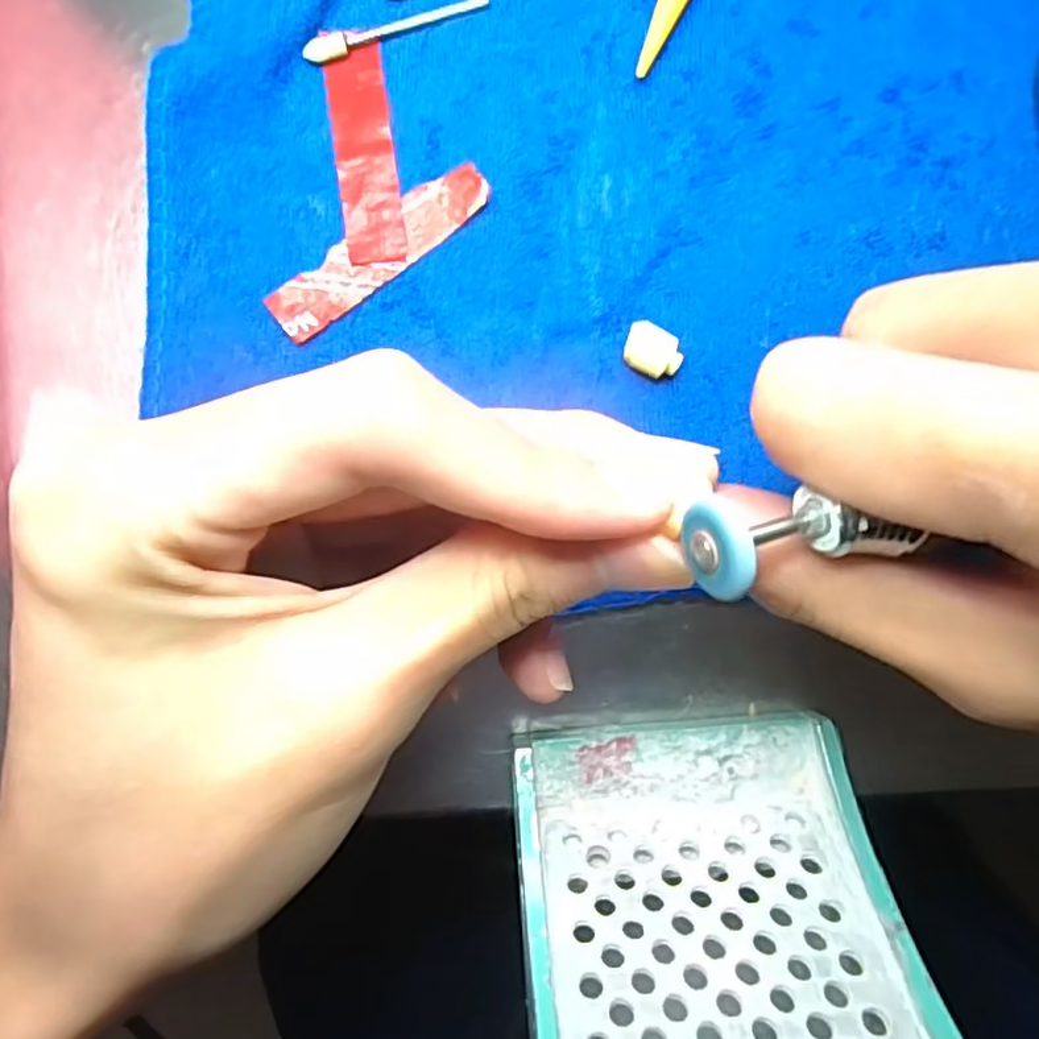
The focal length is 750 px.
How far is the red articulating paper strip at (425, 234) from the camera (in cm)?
17.9
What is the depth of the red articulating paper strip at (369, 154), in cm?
18.1
